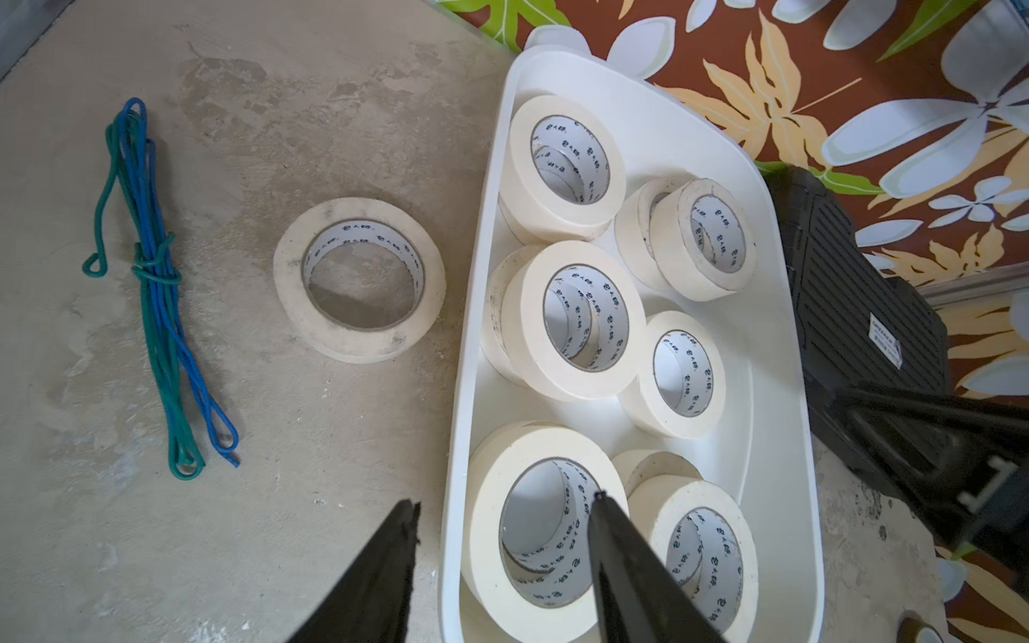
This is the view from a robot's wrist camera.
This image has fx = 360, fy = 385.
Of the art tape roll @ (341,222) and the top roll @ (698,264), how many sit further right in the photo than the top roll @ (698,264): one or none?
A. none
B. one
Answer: A
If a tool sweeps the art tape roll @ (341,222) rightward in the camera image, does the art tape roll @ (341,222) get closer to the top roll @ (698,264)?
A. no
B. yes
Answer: B
